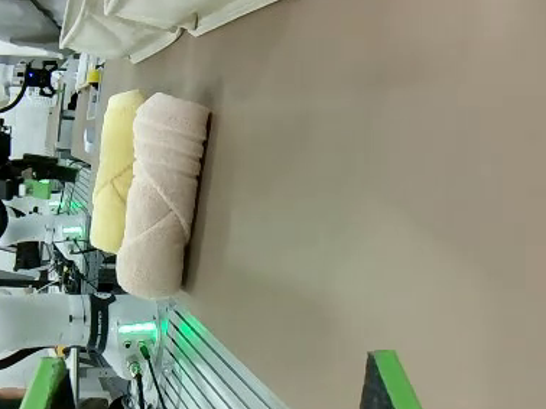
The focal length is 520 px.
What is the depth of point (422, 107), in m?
0.27
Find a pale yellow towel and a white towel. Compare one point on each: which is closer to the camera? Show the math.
Pale yellow towel: at (117, 151), depth: about 69.0 cm
White towel: at (169, 129), depth: about 52.7 cm
Comparison: 52.7 < 69.0
Closer: white towel
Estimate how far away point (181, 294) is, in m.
0.60
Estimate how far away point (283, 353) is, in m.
0.39
